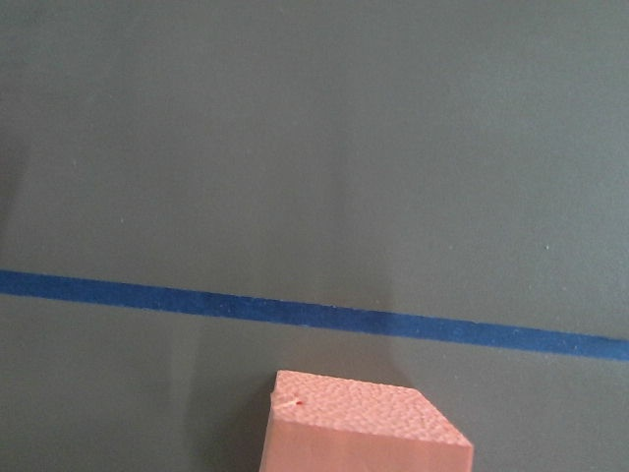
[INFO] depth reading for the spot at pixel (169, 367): 195 millimetres.
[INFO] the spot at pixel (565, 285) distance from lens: 209 millimetres.
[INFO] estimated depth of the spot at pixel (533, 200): 209 millimetres.
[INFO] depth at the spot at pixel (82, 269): 197 millimetres.
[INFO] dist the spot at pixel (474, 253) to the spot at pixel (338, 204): 65 millimetres.
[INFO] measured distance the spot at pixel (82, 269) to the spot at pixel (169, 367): 57 millimetres.
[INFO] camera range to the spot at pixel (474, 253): 206 millimetres.
